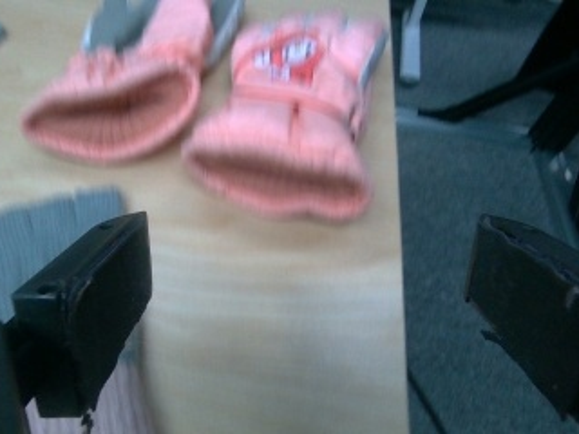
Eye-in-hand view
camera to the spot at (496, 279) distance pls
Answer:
~8.4 cm
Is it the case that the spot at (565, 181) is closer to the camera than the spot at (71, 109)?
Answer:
nope
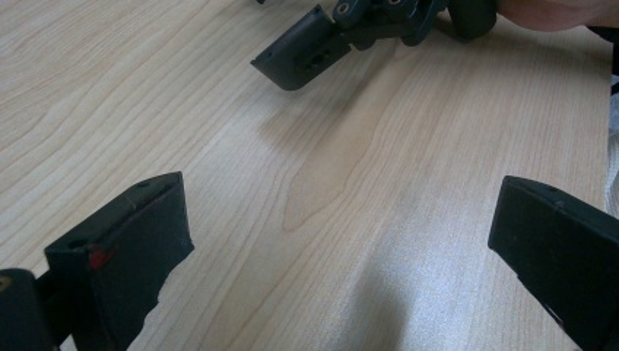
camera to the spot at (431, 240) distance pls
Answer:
~13.6 cm
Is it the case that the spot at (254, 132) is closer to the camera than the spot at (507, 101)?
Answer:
yep
